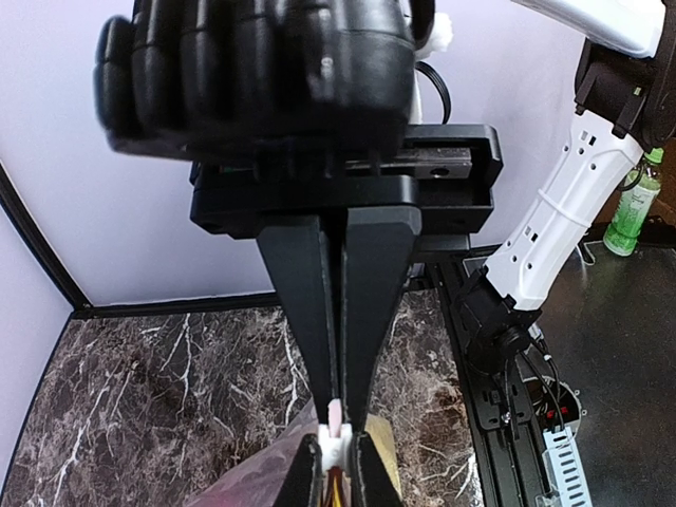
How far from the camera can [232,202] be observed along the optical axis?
0.344ft

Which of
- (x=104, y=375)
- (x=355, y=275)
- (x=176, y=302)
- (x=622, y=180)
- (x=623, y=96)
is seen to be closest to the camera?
(x=355, y=275)

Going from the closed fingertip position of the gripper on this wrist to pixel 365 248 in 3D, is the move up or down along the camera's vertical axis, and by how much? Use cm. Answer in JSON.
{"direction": "up", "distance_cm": 5.6}

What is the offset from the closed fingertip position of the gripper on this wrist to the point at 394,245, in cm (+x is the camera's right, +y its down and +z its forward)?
(1.5, -5.6, 0.3)

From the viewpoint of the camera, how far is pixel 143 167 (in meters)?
0.486

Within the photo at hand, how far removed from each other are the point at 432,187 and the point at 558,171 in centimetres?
24.6

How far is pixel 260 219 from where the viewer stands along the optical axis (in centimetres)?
10.5

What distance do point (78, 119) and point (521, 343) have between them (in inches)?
25.80

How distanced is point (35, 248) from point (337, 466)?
2.417ft

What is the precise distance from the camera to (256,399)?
44.8cm

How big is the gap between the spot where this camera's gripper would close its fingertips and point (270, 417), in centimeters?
37.5

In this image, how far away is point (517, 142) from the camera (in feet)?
1.535

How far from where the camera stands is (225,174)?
0.108 m

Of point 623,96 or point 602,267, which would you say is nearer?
point 623,96

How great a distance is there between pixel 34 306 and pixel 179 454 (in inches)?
17.15

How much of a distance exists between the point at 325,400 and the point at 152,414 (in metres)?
0.460

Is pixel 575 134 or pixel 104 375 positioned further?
pixel 104 375

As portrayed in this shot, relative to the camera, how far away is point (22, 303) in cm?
51.0

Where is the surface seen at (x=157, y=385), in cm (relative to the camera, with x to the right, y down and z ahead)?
(-25.7, 19.5, 47.8)

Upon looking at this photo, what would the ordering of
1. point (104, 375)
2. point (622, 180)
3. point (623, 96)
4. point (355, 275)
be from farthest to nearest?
point (104, 375) → point (622, 180) → point (623, 96) → point (355, 275)

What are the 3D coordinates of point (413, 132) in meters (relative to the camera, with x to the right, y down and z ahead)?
(0.025, -0.036, 0.101)

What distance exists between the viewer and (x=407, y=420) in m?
0.399

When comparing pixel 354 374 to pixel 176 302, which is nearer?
pixel 354 374

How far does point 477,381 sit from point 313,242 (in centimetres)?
40.0

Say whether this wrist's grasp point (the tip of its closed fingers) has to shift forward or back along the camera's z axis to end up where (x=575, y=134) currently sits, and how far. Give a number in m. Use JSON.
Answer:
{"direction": "forward", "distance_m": 0.166}

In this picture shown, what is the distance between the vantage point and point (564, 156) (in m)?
0.273

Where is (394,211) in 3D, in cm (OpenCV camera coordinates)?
(1.7, -1.2, 9.6)
